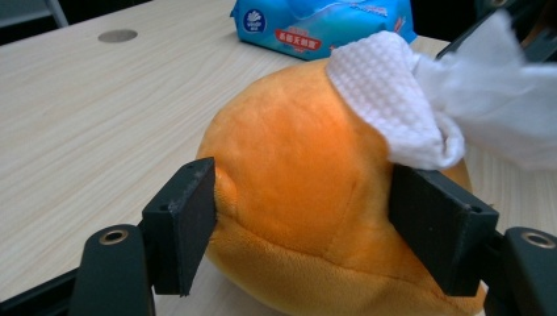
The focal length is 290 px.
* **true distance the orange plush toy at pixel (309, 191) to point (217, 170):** 3 cm.
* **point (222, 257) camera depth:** 10 cm.
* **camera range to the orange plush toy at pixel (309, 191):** 9 cm.
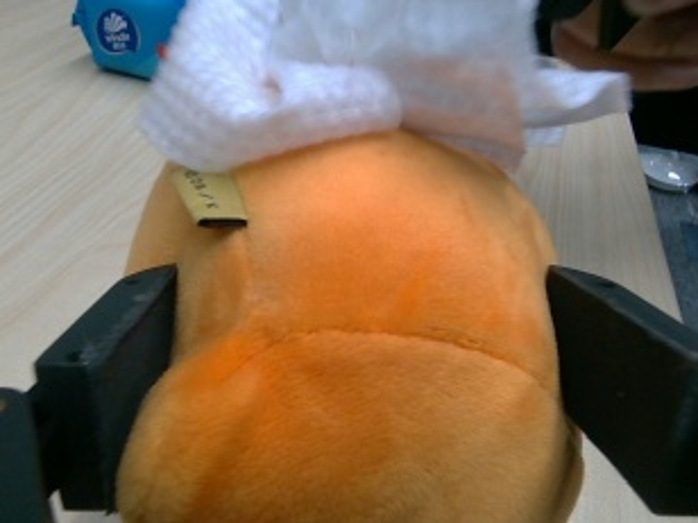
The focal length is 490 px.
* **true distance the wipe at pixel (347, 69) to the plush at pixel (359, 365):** 6 cm.
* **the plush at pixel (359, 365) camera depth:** 7 cm.
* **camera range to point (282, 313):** 7 cm.
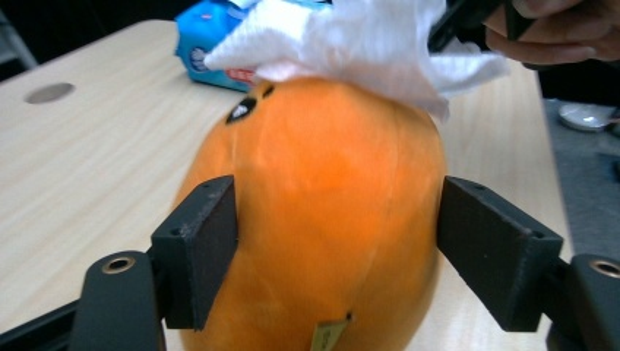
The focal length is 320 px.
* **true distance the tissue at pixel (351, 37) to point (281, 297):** 8 cm.
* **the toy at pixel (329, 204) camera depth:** 8 cm.
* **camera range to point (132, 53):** 44 cm.
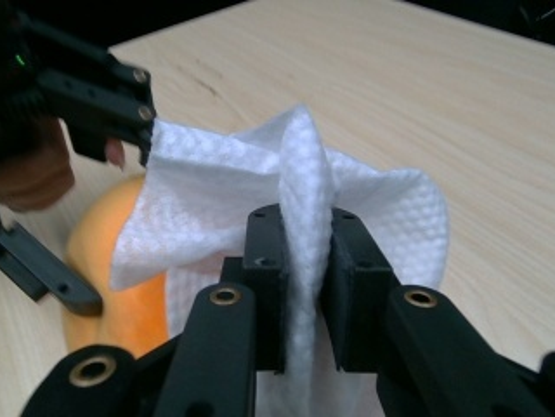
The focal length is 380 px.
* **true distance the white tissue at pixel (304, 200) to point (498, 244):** 21 cm.
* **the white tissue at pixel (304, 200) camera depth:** 9 cm.
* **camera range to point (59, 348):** 21 cm.
